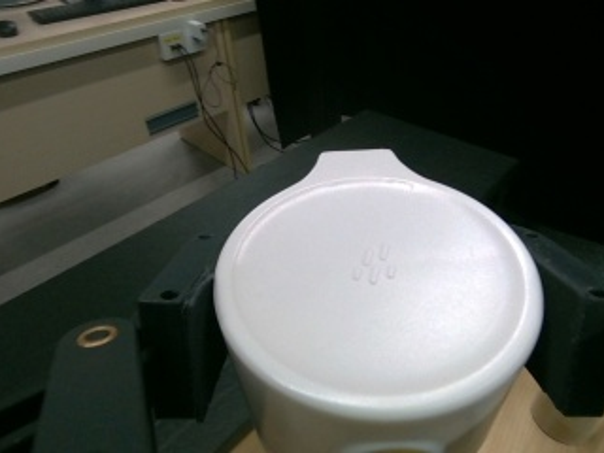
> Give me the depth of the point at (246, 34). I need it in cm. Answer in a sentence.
The distance between the lens and the point at (246, 34) is 161.7 cm.
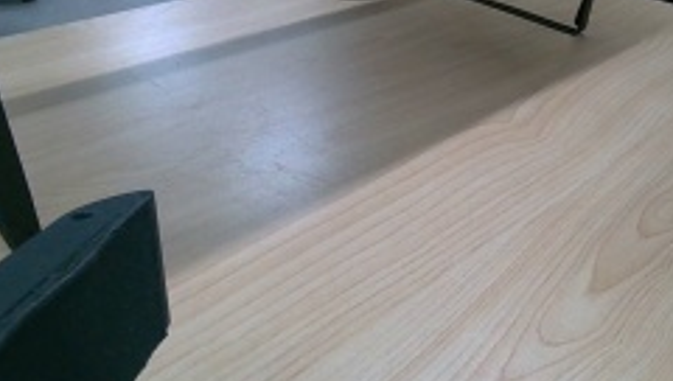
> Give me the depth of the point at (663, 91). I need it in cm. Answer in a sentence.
The distance between the lens and the point at (663, 91) is 49.9 cm.
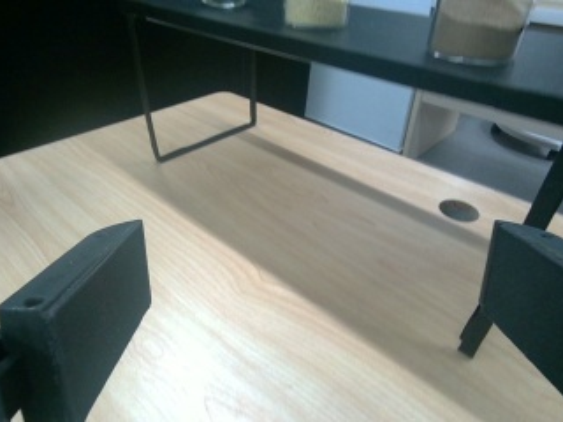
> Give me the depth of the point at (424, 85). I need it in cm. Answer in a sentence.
The distance between the lens and the point at (424, 85) is 27.3 cm.
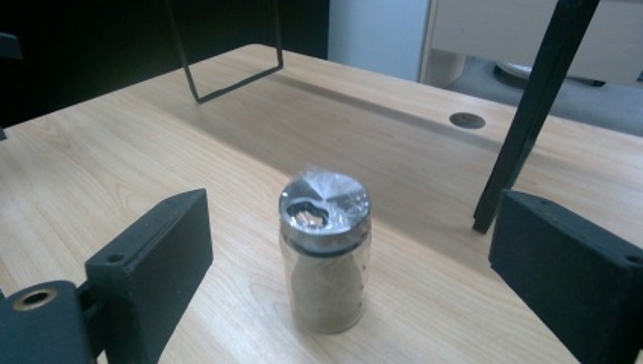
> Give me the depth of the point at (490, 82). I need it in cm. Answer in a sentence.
The distance between the lens and the point at (490, 82) is 207.2 cm.
